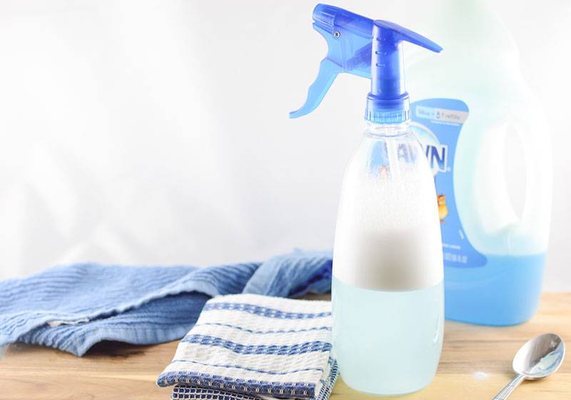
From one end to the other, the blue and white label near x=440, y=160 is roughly one hundred twenty-six millimetres.
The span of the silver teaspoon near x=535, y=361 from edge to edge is twenty-eight millimetres.
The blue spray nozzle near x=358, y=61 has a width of ninety-four millimetres.
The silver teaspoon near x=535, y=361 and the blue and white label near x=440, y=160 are one hundred sixty-three millimetres apart.
